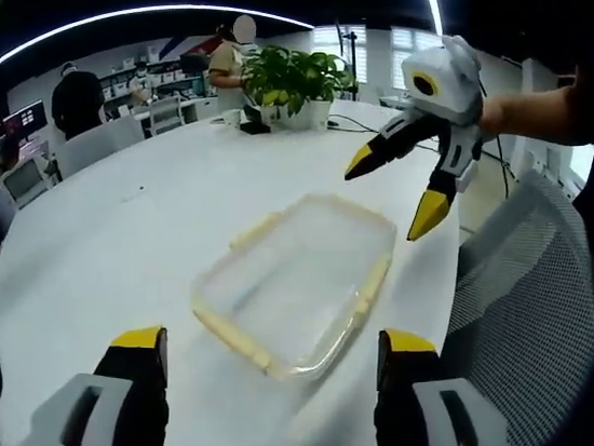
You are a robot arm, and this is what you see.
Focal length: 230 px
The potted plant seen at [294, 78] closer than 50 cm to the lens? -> No
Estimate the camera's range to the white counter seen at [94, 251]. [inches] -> 10.0 in
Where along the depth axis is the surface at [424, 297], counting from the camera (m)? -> 0.218 m
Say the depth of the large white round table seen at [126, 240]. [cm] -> 28.1 cm
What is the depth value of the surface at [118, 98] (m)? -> 3.265 m
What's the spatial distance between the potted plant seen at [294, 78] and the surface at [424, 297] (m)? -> 0.704 m
